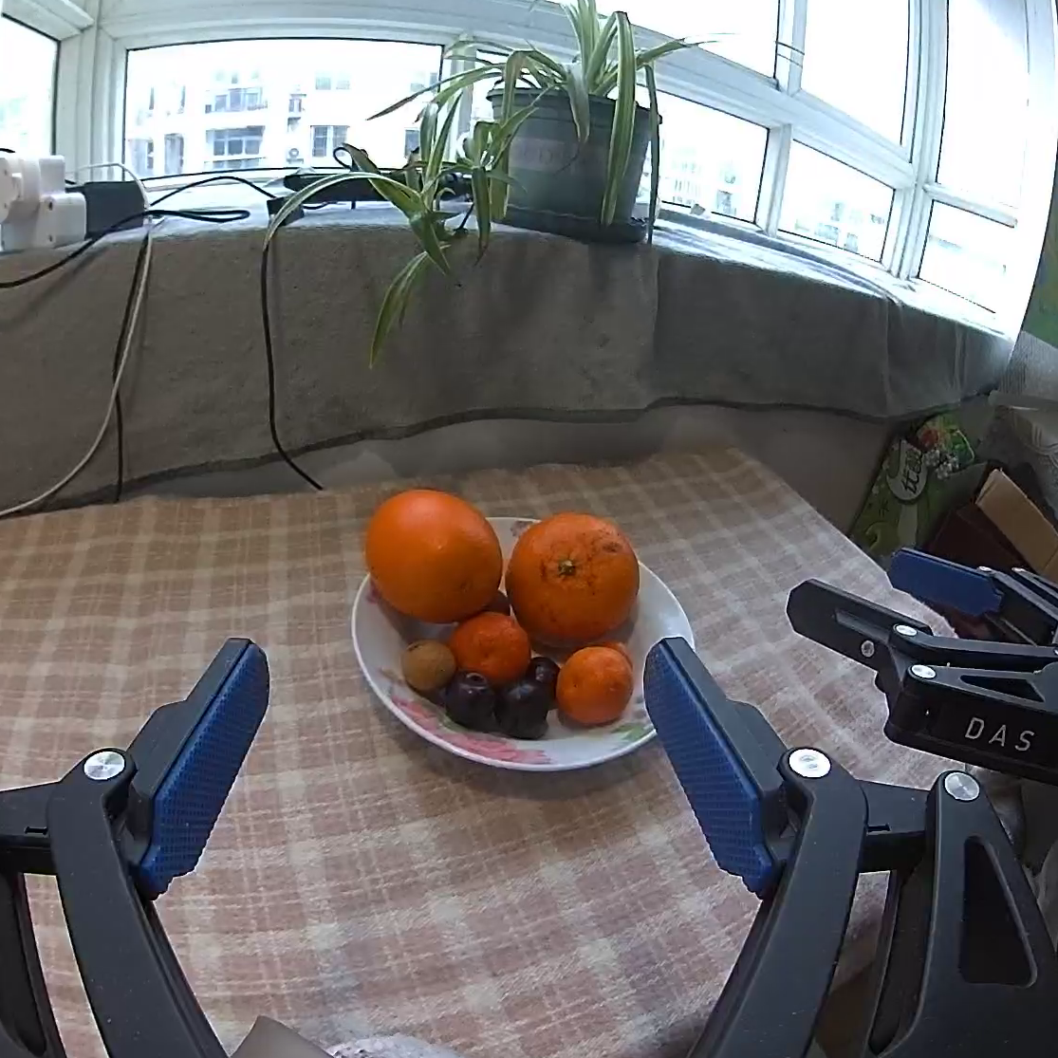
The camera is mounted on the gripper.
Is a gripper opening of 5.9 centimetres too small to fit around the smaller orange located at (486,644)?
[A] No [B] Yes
A

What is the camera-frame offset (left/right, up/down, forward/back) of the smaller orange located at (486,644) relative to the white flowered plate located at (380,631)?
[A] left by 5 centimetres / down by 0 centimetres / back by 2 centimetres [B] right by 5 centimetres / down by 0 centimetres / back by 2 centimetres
B

